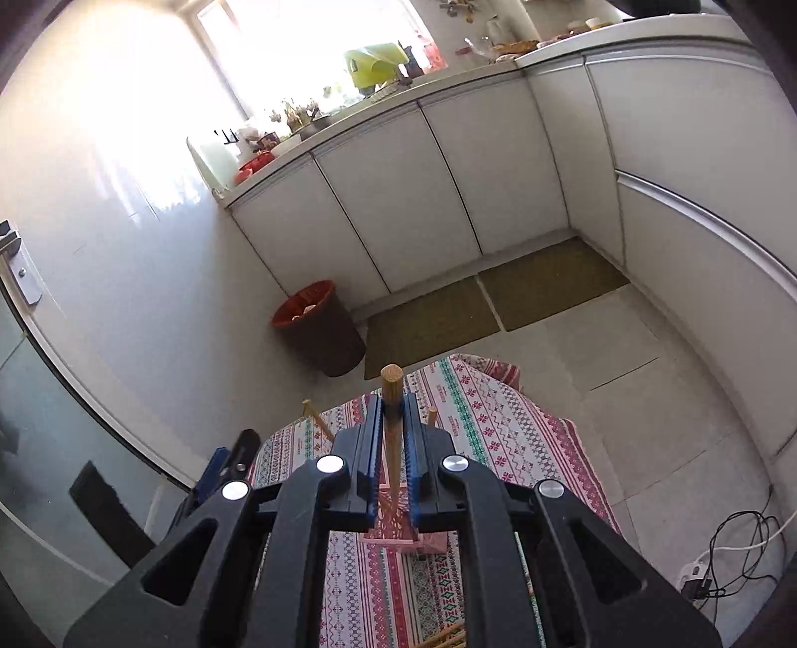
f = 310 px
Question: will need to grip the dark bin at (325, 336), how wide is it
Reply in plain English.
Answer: Something like 24.5 centimeters.

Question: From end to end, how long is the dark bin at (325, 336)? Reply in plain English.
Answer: I'd say 36.8 centimeters.

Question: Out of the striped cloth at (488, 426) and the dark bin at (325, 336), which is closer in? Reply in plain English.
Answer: The striped cloth is in front.

